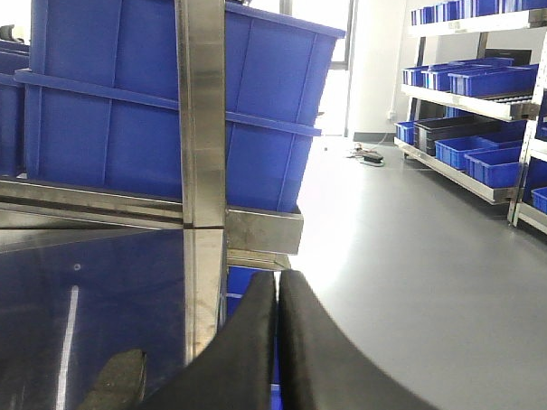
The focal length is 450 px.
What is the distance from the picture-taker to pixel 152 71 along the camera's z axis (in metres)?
0.661

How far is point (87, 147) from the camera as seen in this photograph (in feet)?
2.257

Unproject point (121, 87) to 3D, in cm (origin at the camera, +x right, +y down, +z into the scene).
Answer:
(-22.6, -17.6, 66.5)

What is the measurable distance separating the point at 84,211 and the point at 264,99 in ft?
1.067

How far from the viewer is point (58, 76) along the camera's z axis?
652 mm

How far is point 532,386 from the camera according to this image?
1949 mm

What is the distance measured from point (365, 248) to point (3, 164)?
2646mm

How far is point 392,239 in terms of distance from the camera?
3.274m

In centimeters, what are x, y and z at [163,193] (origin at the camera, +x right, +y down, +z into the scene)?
(-17.8, -1.8, 72.1)

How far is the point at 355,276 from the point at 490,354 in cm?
83.5

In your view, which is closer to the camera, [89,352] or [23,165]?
[89,352]

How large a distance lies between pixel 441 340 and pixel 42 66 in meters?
2.183

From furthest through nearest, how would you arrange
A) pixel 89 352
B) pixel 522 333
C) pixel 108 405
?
pixel 522 333
pixel 89 352
pixel 108 405

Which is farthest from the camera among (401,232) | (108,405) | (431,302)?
(401,232)

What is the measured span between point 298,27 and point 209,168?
0.260 meters

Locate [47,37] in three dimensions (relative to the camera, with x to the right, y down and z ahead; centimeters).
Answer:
(-32.0, -23.9, 63.4)

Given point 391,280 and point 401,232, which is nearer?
point 391,280

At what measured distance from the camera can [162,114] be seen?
0.682 m

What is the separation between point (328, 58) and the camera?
0.717 meters

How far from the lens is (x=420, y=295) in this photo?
8.649ft

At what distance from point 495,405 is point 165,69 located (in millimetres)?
1914

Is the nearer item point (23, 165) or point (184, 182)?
point (184, 182)

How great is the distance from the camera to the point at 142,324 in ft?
1.387
